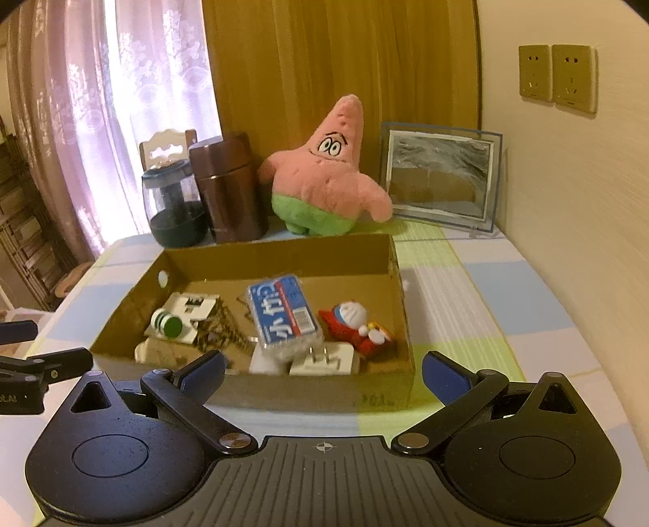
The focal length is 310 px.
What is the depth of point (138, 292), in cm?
35.5
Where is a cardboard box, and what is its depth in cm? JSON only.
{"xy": [357, 268], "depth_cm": 41.4}
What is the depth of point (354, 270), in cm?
41.6
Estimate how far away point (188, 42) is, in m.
0.970
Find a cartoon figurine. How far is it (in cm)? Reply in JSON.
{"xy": [348, 324], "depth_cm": 29.6}
